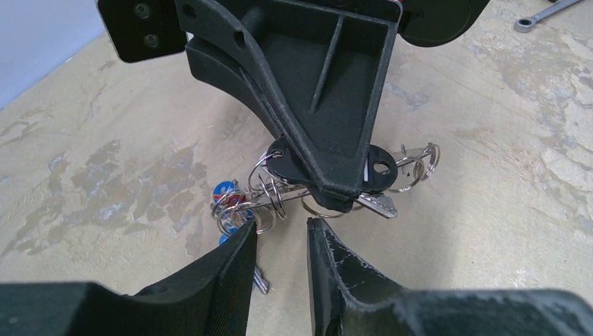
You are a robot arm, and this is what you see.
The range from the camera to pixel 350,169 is 4.3 in.
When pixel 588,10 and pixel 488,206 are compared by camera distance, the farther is pixel 588,10.
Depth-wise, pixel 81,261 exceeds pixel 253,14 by 4.6 in.
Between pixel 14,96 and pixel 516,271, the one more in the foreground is pixel 516,271.
